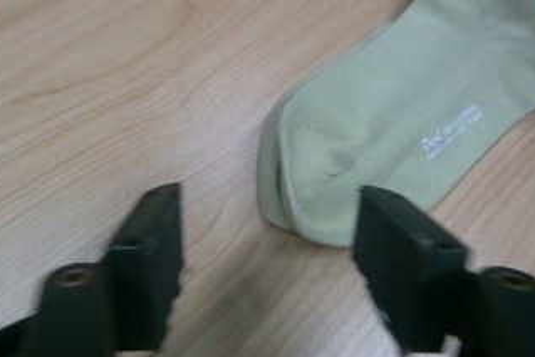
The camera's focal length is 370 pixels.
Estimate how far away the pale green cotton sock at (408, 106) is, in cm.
17.9
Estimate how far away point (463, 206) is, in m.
0.156
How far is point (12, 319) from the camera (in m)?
0.123
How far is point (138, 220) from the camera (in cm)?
8.4
